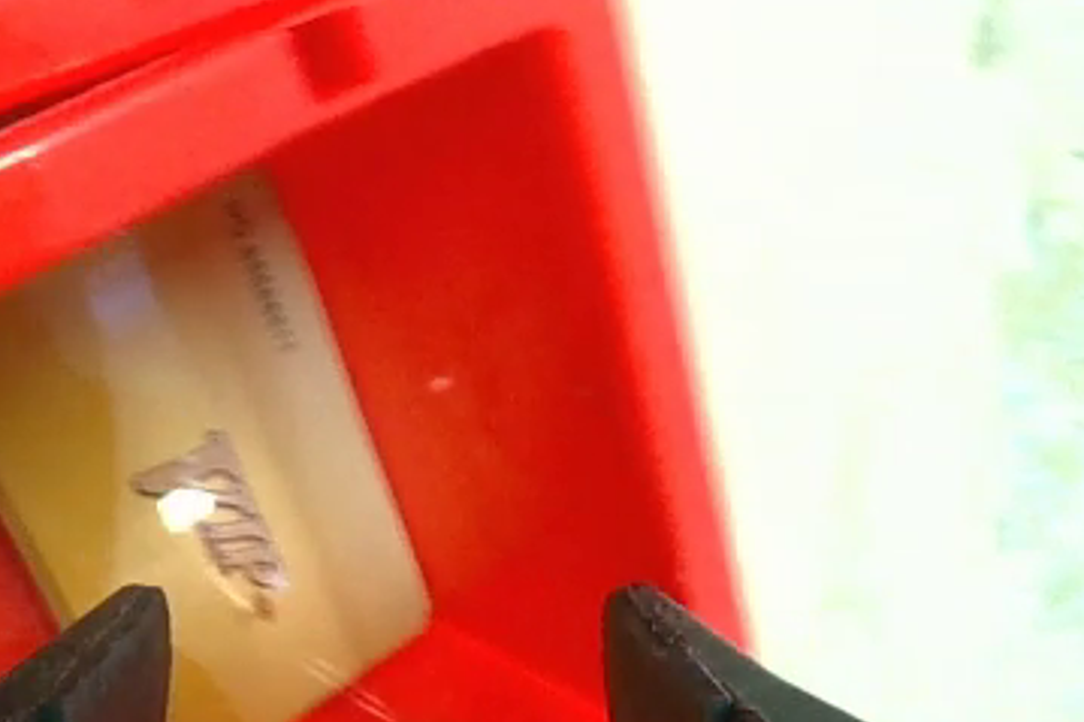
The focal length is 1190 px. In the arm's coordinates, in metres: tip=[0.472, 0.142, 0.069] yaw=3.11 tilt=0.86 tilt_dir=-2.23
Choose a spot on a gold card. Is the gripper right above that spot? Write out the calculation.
Gold card: pixel (149, 403)
Where the gripper would land: (234, 533)
Offset right in the picture ≈ -0.013 m
Offset up in the picture ≈ 0.022 m
Picture right, in the arm's axes = (cos(yaw), sin(yaw)) = (cos(3.11), sin(3.11)) = (-1.000, 0.032)
Picture up, in the arm's axes = (-sin(yaw), cos(yaw)) = (-0.032, -1.000)
Move = offset right · picture right + offset up · picture up = -0.013 · (-1.000, 0.032) + 0.022 · (-0.032, -1.000) = (0.012, -0.022) m
New position = tip + move = (0.472, 0.142) + (0.012, -0.022) = (0.484, 0.120) m
Distance to move = √(0.012² + (-0.022)²) = 0.025 m
Lined up (within 0.02 m)? 0.025 ≥ 0.02, so no
